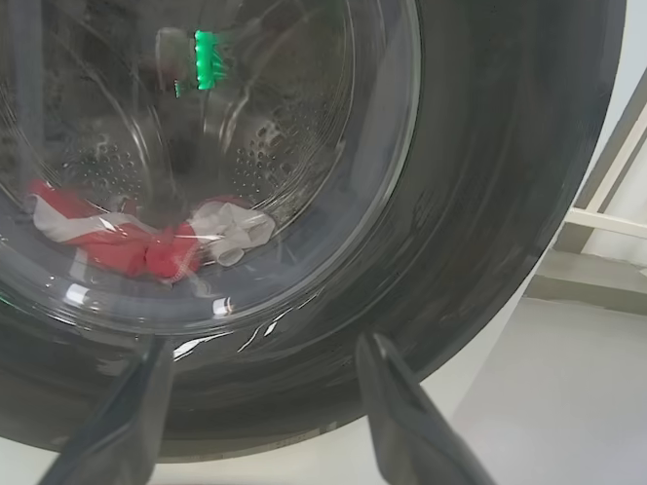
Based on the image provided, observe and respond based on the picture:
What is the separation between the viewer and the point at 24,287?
31.2cm

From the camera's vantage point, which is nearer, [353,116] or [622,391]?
[353,116]

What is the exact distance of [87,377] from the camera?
0.312m

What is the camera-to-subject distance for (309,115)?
1.155ft

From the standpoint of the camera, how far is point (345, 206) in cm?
35.0

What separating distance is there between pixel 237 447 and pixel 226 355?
0.072 m

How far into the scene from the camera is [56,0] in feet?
0.971

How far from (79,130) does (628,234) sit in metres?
1.645

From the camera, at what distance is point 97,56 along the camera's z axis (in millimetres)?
322

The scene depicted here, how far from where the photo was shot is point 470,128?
0.287m

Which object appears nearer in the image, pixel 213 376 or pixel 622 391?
pixel 213 376

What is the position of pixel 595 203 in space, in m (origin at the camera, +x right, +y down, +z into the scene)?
(0.823, -0.114, 1.559)

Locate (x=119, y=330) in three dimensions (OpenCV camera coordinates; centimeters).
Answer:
(-15.4, 6.6, 34.0)

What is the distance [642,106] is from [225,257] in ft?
4.834

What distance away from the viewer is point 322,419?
0.340 m

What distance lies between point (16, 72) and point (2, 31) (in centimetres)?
2.6

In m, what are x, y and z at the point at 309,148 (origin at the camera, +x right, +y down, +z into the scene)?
(-0.011, -0.069, 0.365)

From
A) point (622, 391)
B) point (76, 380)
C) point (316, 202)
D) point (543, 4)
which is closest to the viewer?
point (543, 4)

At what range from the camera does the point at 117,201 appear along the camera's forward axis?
378 mm

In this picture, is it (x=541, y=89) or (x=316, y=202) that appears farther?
(x=316, y=202)

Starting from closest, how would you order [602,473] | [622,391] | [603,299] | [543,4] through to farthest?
[543,4] → [602,473] → [622,391] → [603,299]

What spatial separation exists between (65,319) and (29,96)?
0.525ft

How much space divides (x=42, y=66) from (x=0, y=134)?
0.059m
